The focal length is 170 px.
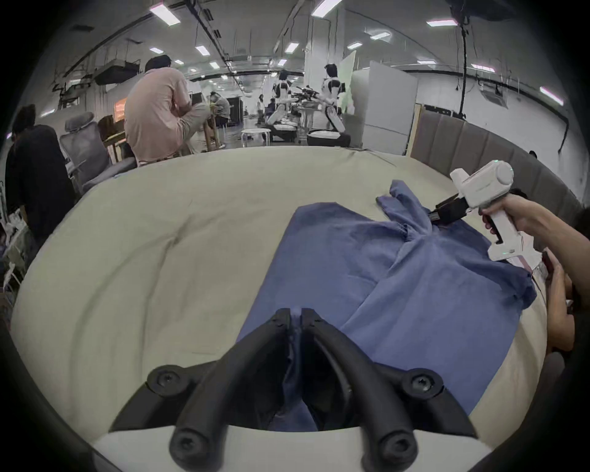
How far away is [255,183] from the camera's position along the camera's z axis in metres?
0.382

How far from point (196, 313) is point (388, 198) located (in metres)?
0.393

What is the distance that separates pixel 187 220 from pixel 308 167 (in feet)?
1.194

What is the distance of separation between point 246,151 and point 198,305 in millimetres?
642

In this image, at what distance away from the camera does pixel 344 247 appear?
223 mm

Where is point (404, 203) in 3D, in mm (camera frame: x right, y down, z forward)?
(227, -69, 315)

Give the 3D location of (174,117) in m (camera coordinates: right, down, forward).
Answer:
(-0.784, -0.774, 0.782)

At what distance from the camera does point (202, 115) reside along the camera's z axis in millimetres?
996

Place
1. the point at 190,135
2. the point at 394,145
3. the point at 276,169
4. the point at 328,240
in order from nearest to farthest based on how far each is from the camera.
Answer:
the point at 328,240, the point at 276,169, the point at 190,135, the point at 394,145

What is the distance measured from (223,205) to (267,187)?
10.8 centimetres

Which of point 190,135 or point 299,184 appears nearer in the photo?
point 299,184

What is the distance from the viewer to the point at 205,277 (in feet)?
0.597

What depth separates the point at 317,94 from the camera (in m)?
2.022

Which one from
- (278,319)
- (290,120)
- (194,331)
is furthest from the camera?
(290,120)

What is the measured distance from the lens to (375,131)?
8.203 ft

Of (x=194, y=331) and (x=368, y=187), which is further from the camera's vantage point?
(x=368, y=187)

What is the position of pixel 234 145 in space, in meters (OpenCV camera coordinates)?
(-1.188, -1.787, 2.991)

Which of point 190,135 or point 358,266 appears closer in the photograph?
point 358,266

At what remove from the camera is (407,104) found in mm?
2087

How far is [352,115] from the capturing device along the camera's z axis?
2707 mm

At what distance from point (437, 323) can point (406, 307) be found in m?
0.048

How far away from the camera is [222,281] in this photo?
0.181m

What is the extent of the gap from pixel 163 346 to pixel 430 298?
0.287 meters
